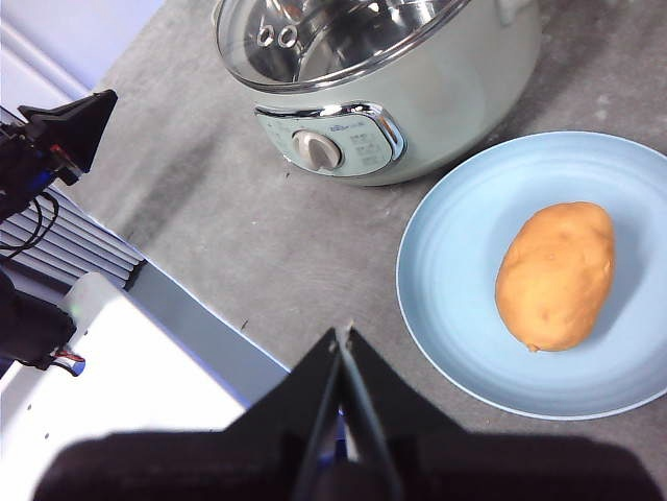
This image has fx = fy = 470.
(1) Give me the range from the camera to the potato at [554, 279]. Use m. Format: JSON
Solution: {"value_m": 0.264}
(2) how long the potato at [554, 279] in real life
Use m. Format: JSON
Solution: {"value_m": 0.091}
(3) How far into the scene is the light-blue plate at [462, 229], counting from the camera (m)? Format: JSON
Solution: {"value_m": 0.361}
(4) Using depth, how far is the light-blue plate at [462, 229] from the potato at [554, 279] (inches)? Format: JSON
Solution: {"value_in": 4.1}
